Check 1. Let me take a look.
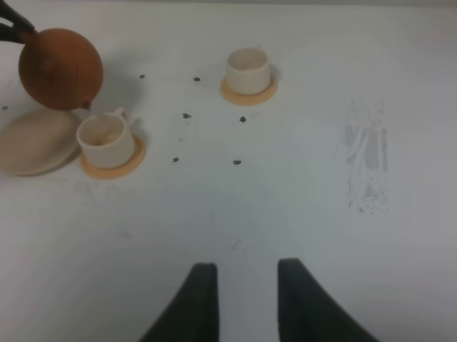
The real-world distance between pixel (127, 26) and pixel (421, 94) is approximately 400 millimeters.
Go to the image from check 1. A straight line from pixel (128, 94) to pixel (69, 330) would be 428 millimeters long.
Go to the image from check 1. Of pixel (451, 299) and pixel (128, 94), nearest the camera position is pixel (451, 299).
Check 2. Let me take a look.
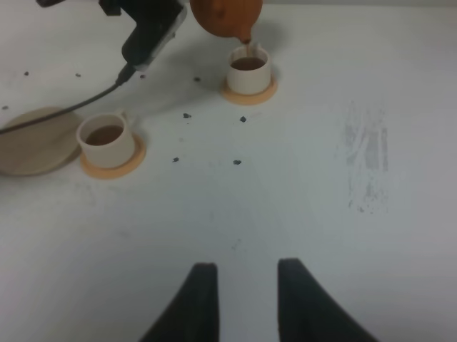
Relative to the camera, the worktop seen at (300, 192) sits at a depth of 368 millimeters.
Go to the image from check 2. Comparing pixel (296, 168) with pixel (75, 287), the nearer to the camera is pixel (75, 287).
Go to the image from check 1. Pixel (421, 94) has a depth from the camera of 465 millimeters.
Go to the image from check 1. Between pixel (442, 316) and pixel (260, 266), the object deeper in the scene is pixel (260, 266).
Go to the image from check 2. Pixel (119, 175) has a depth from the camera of 388 millimeters.
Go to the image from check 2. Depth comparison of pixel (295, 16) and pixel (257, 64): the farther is pixel (295, 16).
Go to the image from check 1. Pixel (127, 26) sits 614 millimeters from the camera.
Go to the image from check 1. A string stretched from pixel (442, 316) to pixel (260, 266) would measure 244 millimeters.
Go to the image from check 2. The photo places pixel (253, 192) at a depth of 371 millimeters.
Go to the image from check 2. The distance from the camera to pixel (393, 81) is 475 millimeters.
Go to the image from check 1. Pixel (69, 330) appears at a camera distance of 101 millimeters.
